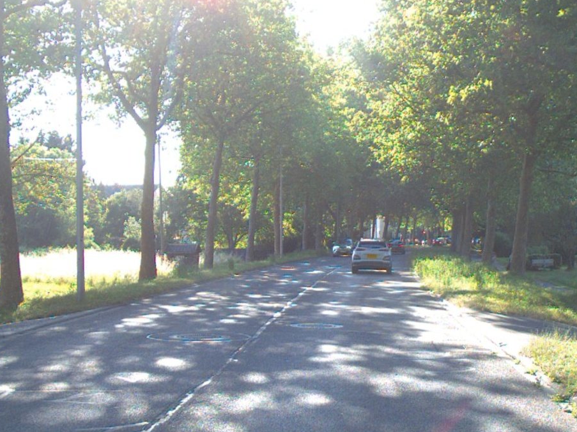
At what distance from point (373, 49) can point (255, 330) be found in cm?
2288

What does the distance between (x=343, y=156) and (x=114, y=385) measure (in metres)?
64.2

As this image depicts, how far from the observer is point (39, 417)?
906cm

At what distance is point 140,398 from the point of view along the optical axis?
10.0 metres

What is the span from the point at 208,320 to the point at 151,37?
16662 mm

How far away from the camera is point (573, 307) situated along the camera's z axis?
2429 cm

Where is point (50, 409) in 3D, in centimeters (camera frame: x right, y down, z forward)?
(-211, 165, 938)

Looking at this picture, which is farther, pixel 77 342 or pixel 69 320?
pixel 69 320

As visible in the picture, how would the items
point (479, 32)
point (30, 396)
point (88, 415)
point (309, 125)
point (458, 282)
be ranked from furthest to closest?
point (309, 125) > point (458, 282) > point (479, 32) > point (30, 396) > point (88, 415)

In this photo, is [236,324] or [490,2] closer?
[236,324]

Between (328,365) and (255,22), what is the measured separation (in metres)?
23.5

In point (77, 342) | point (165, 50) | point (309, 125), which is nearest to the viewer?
point (77, 342)

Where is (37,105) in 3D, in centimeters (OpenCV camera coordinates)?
(-767, -323, 3251)

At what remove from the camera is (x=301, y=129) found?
6416cm

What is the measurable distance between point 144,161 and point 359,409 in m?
28.9

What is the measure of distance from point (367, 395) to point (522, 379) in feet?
7.00

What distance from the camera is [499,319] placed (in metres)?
19.7

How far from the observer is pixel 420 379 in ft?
37.3

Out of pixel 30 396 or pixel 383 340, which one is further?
pixel 383 340

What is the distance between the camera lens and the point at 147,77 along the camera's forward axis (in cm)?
4044

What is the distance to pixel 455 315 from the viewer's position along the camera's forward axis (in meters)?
20.9

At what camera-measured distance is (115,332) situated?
17.0 meters

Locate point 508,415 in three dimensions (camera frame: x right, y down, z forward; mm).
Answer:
(1977, 1708, 9107)
